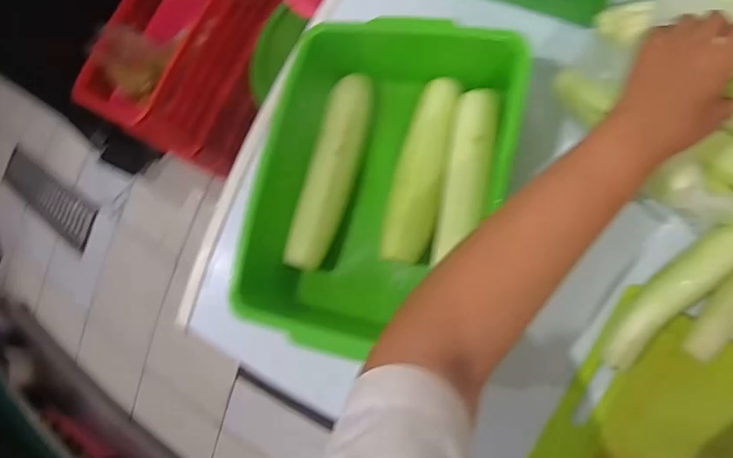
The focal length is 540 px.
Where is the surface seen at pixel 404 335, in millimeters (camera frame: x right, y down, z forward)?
(21, 62, 313)

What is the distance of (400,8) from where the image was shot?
0.651 metres

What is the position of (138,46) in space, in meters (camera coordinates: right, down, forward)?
(-0.682, -0.488, 1.369)

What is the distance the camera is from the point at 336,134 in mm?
548

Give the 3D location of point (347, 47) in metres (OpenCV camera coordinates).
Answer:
(-0.028, -0.186, 0.545)

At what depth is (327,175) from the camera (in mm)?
541

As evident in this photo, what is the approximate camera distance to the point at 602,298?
46.1 cm

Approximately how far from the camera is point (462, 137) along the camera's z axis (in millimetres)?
495

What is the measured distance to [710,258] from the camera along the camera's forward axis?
0.386 meters

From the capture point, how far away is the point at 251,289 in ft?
1.650

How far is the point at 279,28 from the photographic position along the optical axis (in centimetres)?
120.4

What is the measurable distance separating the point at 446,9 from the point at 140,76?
104.2 centimetres

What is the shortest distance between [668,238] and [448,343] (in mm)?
285

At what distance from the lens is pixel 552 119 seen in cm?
51.5

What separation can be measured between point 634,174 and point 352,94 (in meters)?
0.315
